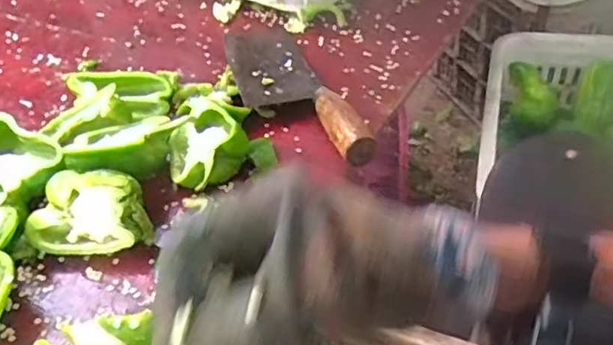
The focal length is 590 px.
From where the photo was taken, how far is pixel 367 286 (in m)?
0.219

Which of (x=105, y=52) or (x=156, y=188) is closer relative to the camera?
(x=156, y=188)

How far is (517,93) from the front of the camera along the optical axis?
0.705 meters

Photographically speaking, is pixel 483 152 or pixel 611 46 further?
pixel 611 46

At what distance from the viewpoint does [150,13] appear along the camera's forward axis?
0.698 m

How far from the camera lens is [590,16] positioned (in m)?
0.839

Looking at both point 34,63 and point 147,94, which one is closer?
point 147,94

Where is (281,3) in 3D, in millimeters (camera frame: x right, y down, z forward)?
(-29, -194, 672)

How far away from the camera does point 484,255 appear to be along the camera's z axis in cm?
24.3

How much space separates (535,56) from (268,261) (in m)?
0.663

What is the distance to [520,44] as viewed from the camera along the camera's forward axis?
2.489 feet

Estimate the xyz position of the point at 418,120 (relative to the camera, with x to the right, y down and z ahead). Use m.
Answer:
(0.206, -0.096, 1.078)

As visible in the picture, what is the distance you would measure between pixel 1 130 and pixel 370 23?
39.1 centimetres

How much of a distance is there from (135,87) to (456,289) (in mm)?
417

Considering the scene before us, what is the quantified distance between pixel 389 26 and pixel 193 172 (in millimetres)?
301

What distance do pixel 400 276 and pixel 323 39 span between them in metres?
0.457

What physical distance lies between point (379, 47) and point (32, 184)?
36.2 centimetres

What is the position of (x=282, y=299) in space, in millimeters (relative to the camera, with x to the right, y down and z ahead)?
(-8, 45, 207)

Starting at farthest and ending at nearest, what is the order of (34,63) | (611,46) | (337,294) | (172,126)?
(611,46), (34,63), (172,126), (337,294)

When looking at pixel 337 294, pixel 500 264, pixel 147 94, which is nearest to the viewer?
pixel 337 294

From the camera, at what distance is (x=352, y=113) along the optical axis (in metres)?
0.500

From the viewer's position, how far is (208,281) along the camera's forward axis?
21.5cm

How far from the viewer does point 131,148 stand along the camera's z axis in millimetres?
472
